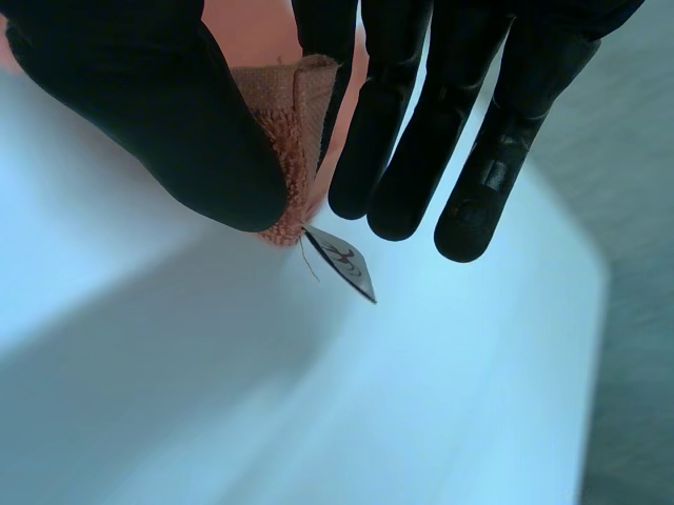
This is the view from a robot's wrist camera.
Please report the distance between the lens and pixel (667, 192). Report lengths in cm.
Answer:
about 56.3 centimeters
